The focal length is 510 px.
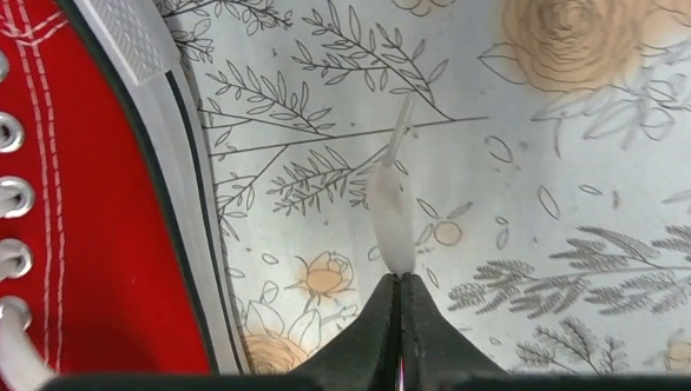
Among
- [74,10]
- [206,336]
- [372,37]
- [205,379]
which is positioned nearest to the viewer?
[205,379]

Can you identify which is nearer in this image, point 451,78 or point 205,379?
point 205,379

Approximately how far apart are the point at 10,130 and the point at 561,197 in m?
0.15

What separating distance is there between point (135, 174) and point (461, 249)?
4.08 inches

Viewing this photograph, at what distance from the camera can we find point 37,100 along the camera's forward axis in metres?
0.14

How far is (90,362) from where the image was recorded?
0.15m

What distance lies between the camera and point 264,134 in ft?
0.56

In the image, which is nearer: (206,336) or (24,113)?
(24,113)

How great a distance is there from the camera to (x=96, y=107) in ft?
0.46

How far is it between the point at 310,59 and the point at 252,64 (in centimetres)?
1.8

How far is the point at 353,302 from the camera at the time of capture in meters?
0.19

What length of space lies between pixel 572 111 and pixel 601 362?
0.322 ft

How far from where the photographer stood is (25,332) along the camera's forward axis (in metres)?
0.14

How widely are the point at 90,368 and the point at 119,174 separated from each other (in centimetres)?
5.5

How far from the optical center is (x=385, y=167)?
16.7cm

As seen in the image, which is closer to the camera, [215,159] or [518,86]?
[518,86]

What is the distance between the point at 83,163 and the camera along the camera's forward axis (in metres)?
0.14

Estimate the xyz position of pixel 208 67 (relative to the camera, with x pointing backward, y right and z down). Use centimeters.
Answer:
(-16.6, -4.2, -4.0)

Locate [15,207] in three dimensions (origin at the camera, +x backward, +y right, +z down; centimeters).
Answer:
(-13.7, -8.2, 0.3)

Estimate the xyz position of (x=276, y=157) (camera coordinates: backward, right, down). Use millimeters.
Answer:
(-173, -22, -12)

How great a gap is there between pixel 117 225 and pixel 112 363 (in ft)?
0.13

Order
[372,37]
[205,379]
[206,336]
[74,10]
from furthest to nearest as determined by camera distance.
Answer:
[206,336], [372,37], [74,10], [205,379]

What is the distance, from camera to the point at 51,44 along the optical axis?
0.13 meters
